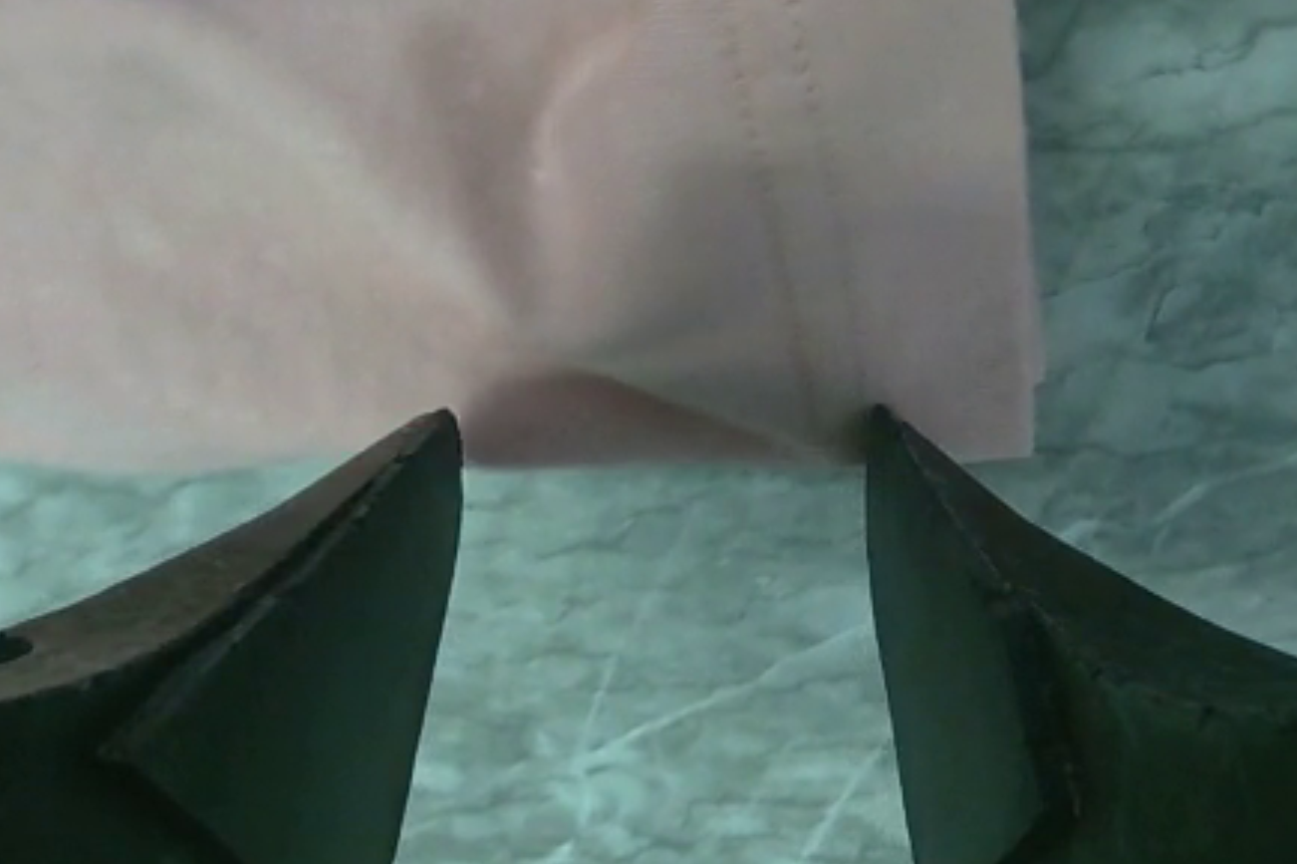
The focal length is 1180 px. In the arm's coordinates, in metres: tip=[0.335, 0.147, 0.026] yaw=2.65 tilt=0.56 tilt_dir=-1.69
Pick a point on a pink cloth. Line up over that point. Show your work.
Pink cloth: pixel (294, 22)
Where the gripper would land: (677, 415)
Error right in the picture ~ -0.047 m
Error up in the picture ~ 0.051 m
Picture right, in the arm's axes = (cos(yaw), sin(yaw)) = (cos(2.65), sin(2.65)) = (-0.882, 0.472)
Picture up, in the arm's axes = (-sin(yaw), cos(yaw)) = (-0.472, -0.882)
Move = error right * picture right + error up * picture up = -0.047 * (-0.882, 0.472) + 0.051 * (-0.472, -0.882) = (0.017, -0.067) m
Goal = tip + move = (0.335, 0.147) + (0.017, -0.067) = (0.352, 0.080) m
Length of the move = sqrt(0.017**2 + (-0.067)**2) = 0.069 m
Lined up before moving (within 0.02 m)? 0.069 >= 0.02, so no
